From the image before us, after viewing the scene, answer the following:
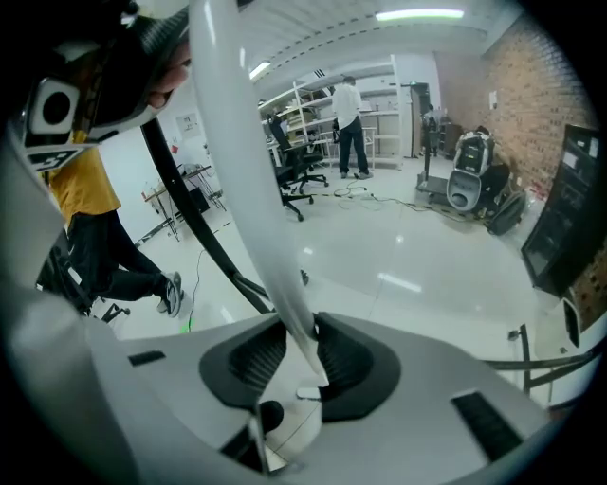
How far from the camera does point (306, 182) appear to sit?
2237 millimetres

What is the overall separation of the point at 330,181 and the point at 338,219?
1.120m

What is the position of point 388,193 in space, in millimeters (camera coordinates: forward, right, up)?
(1392, 945, 526)

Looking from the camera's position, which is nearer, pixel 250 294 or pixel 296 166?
pixel 250 294

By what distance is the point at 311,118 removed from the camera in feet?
8.640

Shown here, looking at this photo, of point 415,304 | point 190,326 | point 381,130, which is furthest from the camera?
point 381,130

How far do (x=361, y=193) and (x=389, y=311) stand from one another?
132.3cm

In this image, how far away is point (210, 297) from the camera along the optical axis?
2.725 feet

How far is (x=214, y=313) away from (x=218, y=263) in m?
0.635

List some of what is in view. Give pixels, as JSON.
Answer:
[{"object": "plain white pole", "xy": [241, 170]}]

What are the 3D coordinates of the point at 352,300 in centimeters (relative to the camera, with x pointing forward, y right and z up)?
(63.3, 23.8, -28.6)

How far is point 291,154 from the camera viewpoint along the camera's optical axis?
1.304 m

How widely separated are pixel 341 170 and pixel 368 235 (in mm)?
1545

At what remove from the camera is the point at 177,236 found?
1.868 metres

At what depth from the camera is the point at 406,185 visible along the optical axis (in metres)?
1.494

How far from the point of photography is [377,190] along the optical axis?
1.503 metres

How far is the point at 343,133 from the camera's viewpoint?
5.559 ft

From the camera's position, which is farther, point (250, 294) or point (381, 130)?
point (381, 130)
